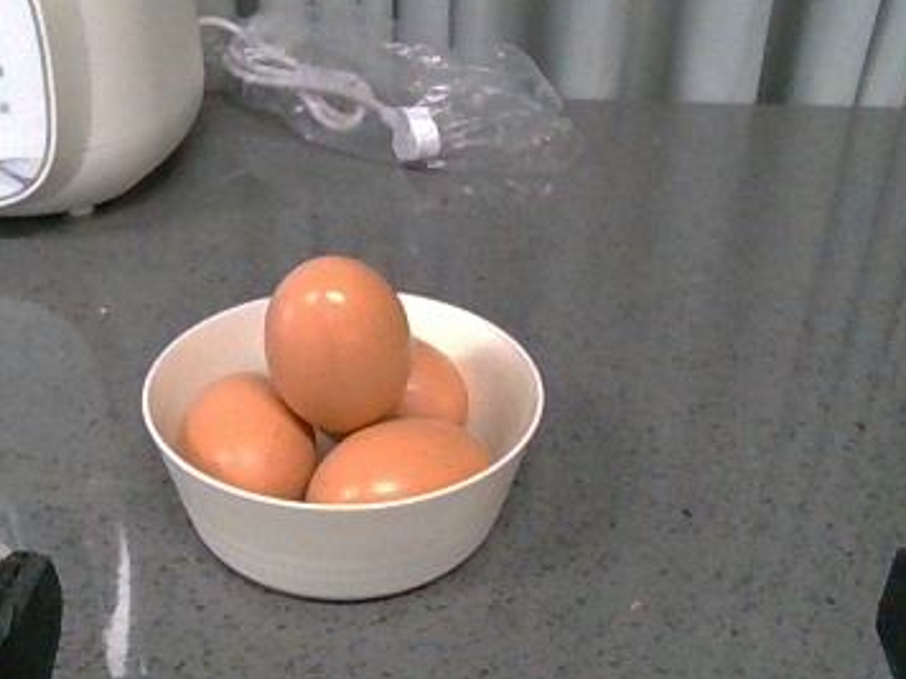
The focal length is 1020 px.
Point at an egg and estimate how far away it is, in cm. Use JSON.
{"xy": [334, 321], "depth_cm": 27.6}
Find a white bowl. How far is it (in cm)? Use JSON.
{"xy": [306, 550], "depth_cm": 27.1}
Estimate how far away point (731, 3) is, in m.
0.693
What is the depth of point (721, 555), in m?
0.309
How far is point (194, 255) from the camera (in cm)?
49.1
